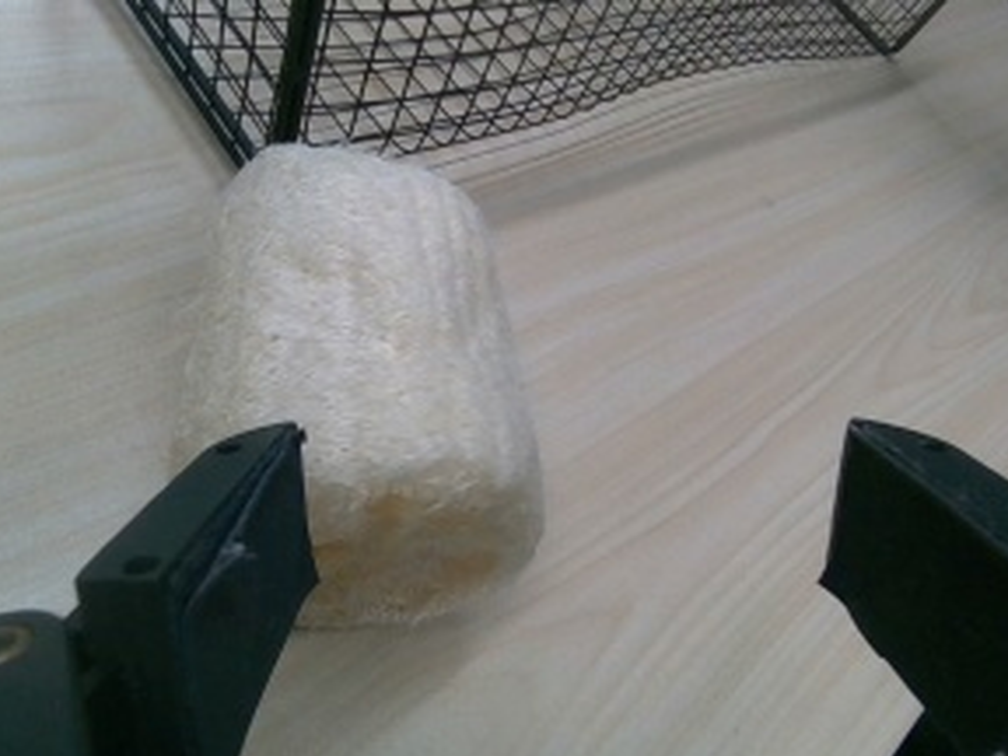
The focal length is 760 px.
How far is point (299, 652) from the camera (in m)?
0.153
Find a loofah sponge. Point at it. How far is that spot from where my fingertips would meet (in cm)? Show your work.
Where the fingertips would meet: pixel (562, 470), depth ≈ 11.4 cm
Loofah sponge: pixel (351, 330), depth ≈ 12.2 cm
Forward = object depth - fingertip depth = 12.2 - 11.4 = 0.8 cm
Right of the fingertips ≈ -3.3 cm
Down from the fingertips ≈ -2.2 cm
Distance = sqrt(forward^2 + right^2 + down^2) = sqrt(0.8^2 + (-3.3)^2 + (-2.2)^2) = 4.0 cm
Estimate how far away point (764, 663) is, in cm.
19.3
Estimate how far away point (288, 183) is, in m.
0.138
